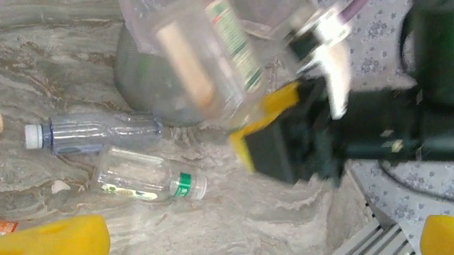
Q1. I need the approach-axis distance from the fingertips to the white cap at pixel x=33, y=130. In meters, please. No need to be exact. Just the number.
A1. 0.28

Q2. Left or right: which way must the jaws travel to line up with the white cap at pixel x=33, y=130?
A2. left

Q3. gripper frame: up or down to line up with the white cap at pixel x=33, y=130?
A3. down

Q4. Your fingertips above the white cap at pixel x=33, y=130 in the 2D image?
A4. no

